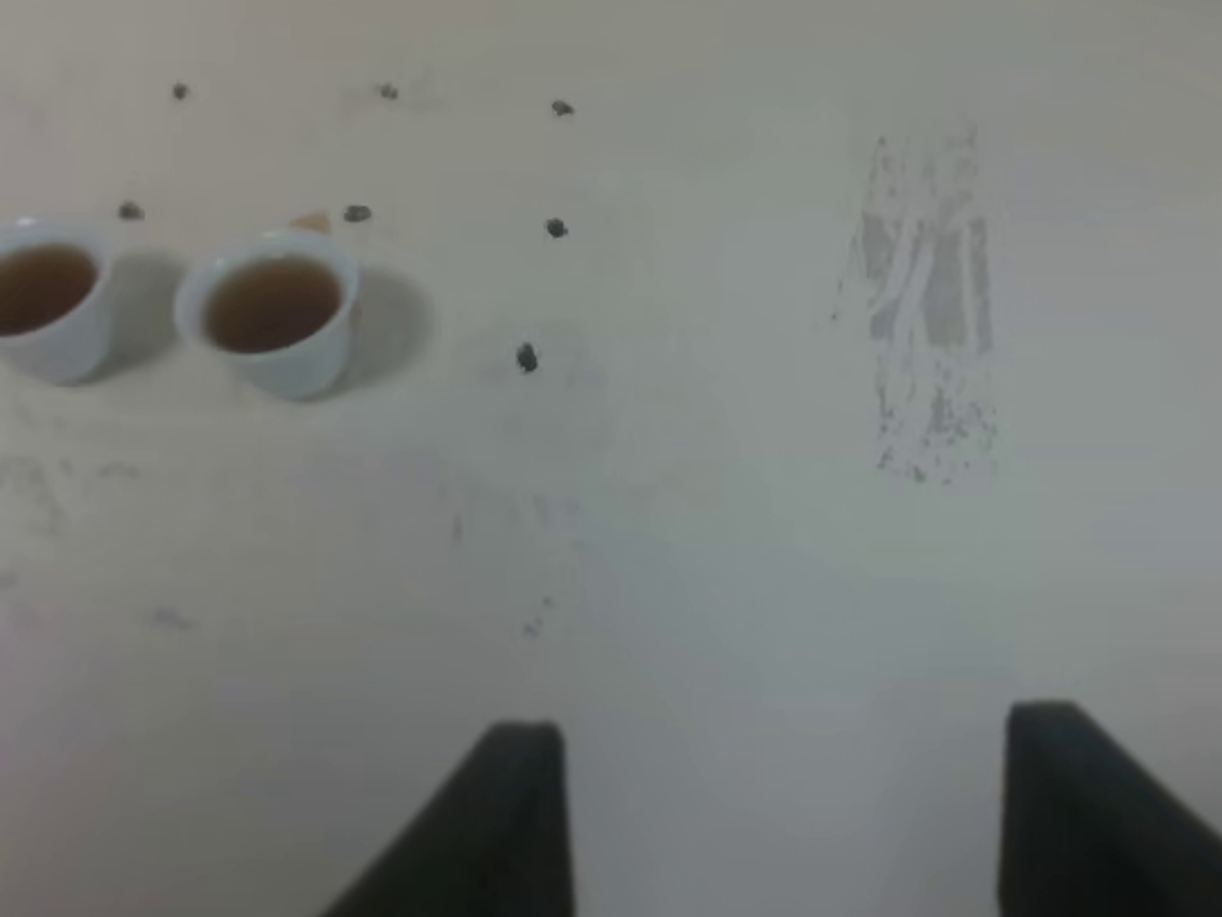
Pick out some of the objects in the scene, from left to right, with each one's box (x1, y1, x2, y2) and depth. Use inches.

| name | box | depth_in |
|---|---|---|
| small white cup | [0, 217, 115, 385] | 18.1 |
| small white cup | [174, 229, 360, 401] | 17.7 |

